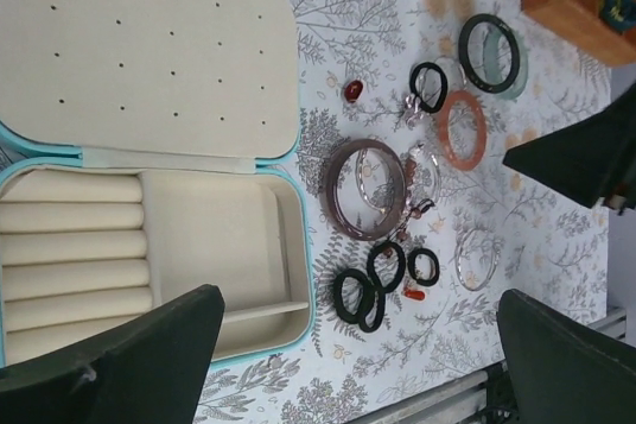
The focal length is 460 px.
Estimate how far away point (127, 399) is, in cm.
9.3
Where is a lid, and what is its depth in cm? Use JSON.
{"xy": [121, 50], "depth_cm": 22.1}
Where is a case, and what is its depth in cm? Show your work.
Location: (140, 69)
Opposite edges: (28, 157), (292, 149)
Apparent span = √((292 − 28)² + (157 − 149)²) = 264 px
Actual span ≈ 13.4 cm
Distance = focal length × actual span / apparent span = 460 × 13.4 / 264 = 23.3 cm
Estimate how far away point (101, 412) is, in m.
0.084
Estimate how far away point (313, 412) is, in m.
0.340
